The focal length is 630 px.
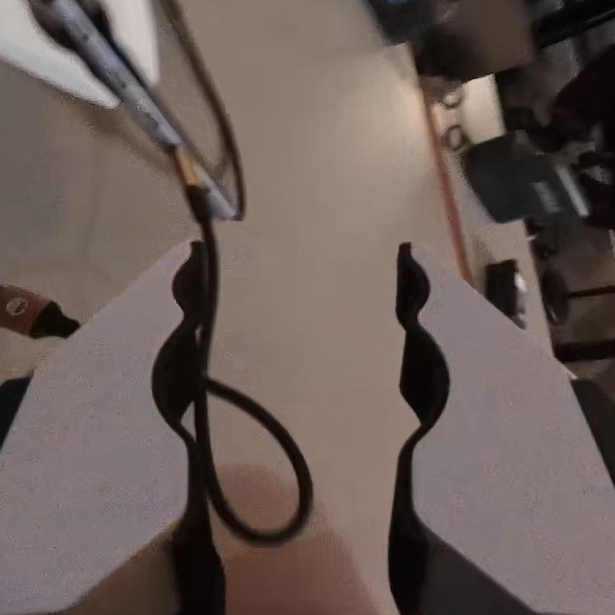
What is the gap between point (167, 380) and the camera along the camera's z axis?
98mm

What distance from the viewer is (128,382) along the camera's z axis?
3.66 inches

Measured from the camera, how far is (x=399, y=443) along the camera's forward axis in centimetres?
43.2

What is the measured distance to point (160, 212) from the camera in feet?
1.003

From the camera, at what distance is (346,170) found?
435 millimetres

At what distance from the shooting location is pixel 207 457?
0.987 ft
